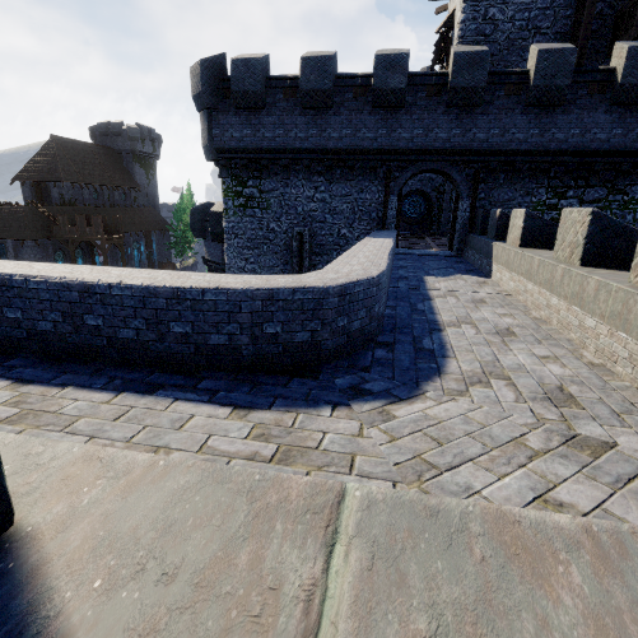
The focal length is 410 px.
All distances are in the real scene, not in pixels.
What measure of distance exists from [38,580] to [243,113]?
20421 mm

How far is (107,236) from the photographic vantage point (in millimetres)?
44560

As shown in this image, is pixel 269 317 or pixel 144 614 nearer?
pixel 144 614

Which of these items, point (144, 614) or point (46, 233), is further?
point (46, 233)

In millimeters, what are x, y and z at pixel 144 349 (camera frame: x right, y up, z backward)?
(-2087, -375, -4869)

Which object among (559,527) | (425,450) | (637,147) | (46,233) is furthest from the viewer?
(46,233)

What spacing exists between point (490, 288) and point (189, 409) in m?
9.25

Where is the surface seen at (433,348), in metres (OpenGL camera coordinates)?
(1.69, -0.44, -5.98)

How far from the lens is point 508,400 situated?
14.0 feet

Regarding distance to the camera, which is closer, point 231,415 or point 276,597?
point 276,597

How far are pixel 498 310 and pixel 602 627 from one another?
828cm

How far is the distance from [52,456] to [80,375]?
3713 millimetres

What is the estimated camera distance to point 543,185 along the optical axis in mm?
17556

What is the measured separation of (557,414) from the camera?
4044 mm

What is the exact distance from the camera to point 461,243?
18531mm

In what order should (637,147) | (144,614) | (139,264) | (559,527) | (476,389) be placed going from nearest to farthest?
(144,614)
(559,527)
(476,389)
(637,147)
(139,264)

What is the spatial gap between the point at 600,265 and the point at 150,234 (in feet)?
212

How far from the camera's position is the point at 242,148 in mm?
19044

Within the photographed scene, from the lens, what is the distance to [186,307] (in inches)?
183

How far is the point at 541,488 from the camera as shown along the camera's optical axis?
2897 mm

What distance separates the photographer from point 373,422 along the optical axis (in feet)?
12.5

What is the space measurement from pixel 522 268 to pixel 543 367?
192 inches

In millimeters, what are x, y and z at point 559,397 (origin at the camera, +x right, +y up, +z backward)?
(2655, -878, -4441)
